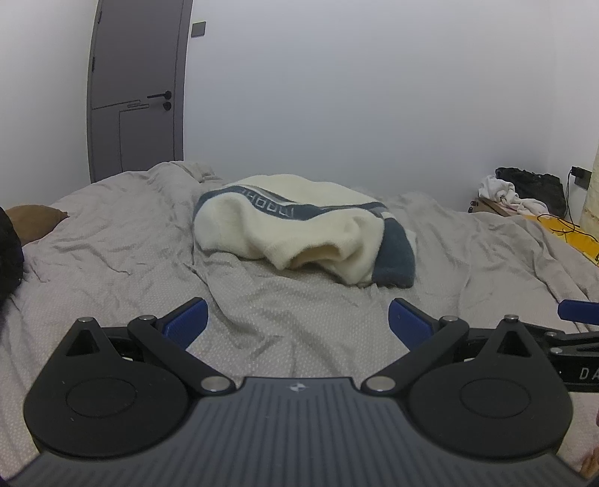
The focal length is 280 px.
- Depth of the bed at pixel <112, 262> from the viewer? [m] Just the number.
= 0.49
- Report the depth value at the surface at <382, 40>. [m] Just the number.
= 1.15
- State how much farther from the camera the surface at <336, 113> is than the surface at <269, 356>. [m] Just the number.
= 1.04
- Find the depth of the surface at <209, 96>. [m] Just the number.
= 1.47
- How far is it from the bed at pixel <112, 262> over to the surface at <221, 17>? [m] Just the number.
= 1.58
- Tell me whether the surface at <221, 17> is closer to the camera than the surface at <133, 115>. (yes/no)
= Yes
- How far off is the surface at <462, 230> from whoever took this picture? [m] Just the number.
= 0.73
- How far is the surface at <209, 96> to the surface at <336, 113>? [m] Just the number.
= 0.76
